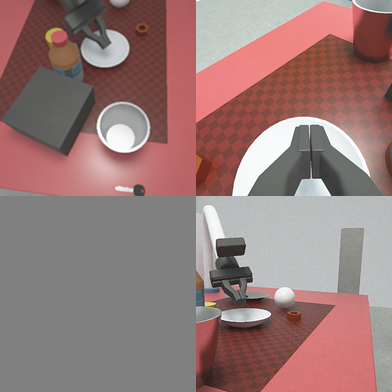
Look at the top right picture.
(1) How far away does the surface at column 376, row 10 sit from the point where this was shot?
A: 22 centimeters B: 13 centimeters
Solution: A
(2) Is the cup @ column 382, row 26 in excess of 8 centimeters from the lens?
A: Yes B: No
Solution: A
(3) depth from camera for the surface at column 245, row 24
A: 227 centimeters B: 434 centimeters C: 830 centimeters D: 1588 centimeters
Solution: A
